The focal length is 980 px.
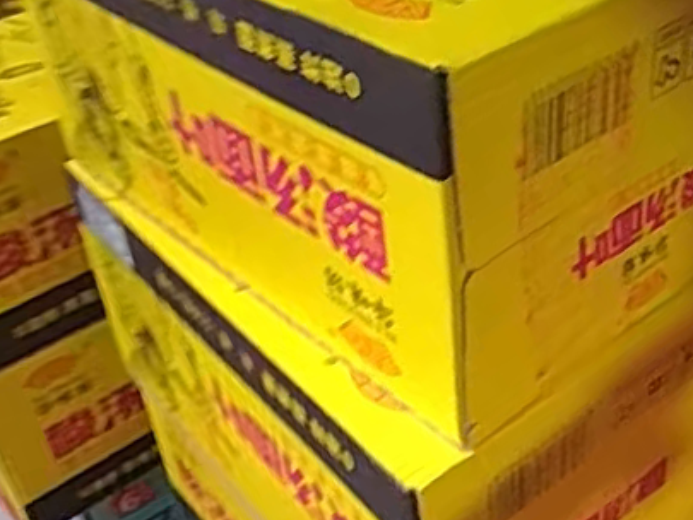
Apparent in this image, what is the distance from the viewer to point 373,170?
40.6 cm

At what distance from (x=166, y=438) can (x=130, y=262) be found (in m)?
0.231

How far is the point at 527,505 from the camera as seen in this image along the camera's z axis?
514 millimetres

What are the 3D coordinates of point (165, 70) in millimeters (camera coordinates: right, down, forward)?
(-93, -99, 521)

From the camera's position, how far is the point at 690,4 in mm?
428

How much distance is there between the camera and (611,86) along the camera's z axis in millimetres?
417

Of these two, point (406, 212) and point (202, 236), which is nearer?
point (406, 212)

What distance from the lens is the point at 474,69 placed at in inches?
13.95

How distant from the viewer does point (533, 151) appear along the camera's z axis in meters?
0.401

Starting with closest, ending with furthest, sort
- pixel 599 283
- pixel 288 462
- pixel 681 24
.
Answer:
pixel 681 24, pixel 599 283, pixel 288 462

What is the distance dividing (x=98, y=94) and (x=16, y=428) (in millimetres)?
390

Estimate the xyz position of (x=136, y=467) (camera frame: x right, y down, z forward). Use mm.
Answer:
(-201, 201, 996)

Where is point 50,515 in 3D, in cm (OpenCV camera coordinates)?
(-27.4, 23.9, 97.8)

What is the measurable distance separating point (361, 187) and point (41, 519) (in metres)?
0.683

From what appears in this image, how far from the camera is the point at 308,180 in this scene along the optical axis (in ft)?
1.476

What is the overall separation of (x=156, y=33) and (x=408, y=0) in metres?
0.162

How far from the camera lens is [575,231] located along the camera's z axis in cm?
44.8

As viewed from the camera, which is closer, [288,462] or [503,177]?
[503,177]

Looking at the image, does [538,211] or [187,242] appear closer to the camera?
[538,211]

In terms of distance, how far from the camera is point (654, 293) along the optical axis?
51.5 centimetres

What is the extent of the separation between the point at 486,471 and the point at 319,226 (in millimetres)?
144

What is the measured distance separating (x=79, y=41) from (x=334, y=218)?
0.234 m

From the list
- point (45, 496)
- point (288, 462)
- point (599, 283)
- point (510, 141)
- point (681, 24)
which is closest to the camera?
point (510, 141)
